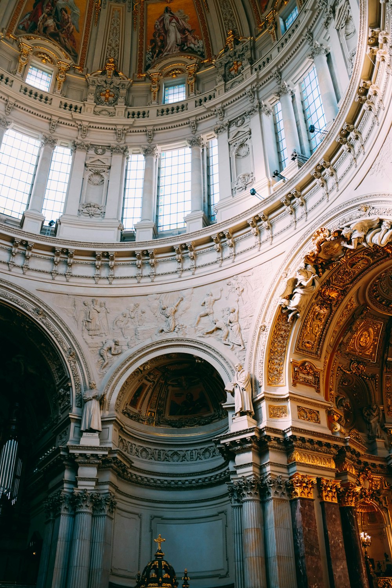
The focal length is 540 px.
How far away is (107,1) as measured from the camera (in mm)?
30516

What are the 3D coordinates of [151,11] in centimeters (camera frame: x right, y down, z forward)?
(-254, -1612, 3066)

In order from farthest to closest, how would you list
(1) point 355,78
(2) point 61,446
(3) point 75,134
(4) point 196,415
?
(3) point 75,134, (4) point 196,415, (2) point 61,446, (1) point 355,78

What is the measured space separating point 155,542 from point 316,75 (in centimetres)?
1938

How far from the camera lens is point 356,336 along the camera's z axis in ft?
67.7

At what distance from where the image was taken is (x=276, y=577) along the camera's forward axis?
15344 millimetres

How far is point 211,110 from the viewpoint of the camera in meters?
26.2

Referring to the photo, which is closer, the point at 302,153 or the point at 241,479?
the point at 241,479

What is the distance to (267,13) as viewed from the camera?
26469 mm

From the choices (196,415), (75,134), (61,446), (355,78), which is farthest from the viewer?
(75,134)

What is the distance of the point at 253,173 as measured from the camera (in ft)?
75.2

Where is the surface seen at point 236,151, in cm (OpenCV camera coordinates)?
(186, -649, 2438)

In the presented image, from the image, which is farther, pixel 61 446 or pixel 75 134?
pixel 75 134

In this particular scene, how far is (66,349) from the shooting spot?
20844mm

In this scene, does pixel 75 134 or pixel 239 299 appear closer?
pixel 239 299

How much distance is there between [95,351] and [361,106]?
12926 millimetres

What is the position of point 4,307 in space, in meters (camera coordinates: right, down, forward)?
(-7.47, 0.53, 20.91)

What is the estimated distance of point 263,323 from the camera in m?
19.0

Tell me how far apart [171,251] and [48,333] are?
6.03 metres

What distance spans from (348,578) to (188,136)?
789 inches

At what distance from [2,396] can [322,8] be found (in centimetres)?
2148

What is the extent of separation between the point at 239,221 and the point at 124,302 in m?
5.78

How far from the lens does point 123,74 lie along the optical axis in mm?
29344
